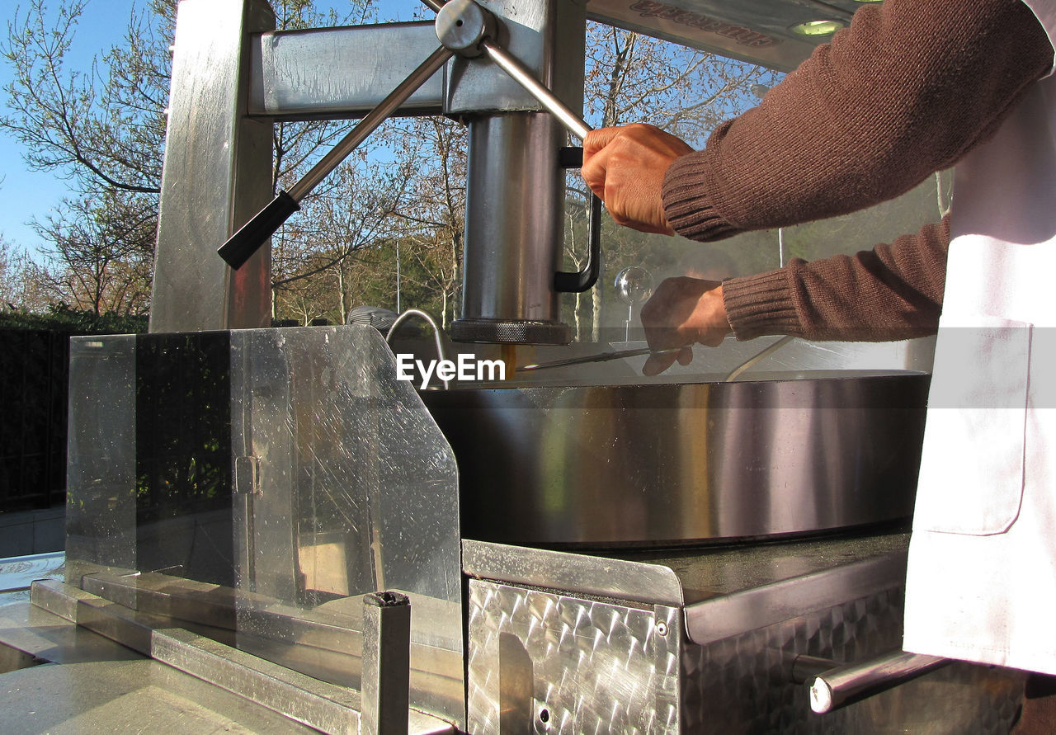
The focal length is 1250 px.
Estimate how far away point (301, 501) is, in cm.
161.8
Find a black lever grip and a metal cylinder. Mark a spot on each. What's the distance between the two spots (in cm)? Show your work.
Black lever grip: pixel (257, 230), depth ≈ 179.3 cm
Metal cylinder: pixel (512, 230), depth ≈ 178.7 cm
Gap across the image ≈ 36.5 cm
Depth gap = 179.3 - 178.7 = 0.6 cm
Total distance = √(gap across the image² + depth gap²) = √(36.5² + 0.6²) = 36.5 cm
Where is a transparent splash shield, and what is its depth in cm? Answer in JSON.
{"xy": [267, 494], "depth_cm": 166.4}
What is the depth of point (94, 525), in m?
1.978
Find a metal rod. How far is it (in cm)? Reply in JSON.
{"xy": [369, 124], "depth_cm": 177.4}
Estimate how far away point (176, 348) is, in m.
1.837
